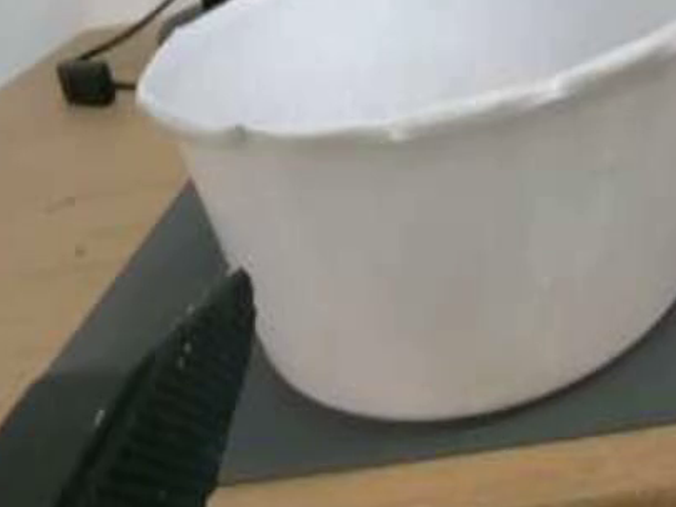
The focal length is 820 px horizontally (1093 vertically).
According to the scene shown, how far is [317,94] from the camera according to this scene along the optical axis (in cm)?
40.0

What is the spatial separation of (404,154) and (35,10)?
83.4 centimetres

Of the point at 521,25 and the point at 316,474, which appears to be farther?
the point at 521,25

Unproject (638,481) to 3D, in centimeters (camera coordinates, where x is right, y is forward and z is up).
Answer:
(8.9, 23.4, -5.1)

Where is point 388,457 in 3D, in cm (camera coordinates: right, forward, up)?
(1.7, 27.1, -5.0)

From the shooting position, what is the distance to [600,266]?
0.816 ft

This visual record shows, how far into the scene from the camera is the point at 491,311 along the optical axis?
250 millimetres

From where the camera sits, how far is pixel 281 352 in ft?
0.983

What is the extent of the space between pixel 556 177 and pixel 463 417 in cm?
7.4

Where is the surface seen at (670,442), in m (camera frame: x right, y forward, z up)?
(0.101, 0.239, -0.044)

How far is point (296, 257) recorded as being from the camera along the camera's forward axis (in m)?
0.265

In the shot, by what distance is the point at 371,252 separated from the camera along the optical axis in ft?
0.819

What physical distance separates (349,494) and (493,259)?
0.073m

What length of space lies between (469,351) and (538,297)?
0.083ft

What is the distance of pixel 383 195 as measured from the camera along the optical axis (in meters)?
0.238

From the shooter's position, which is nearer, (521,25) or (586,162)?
(586,162)

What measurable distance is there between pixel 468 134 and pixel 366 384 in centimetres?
8.1

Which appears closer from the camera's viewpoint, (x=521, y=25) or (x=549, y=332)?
(x=549, y=332)

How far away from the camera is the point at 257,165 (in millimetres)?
253

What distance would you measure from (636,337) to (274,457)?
12.6 cm

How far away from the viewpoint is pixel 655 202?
0.250 meters
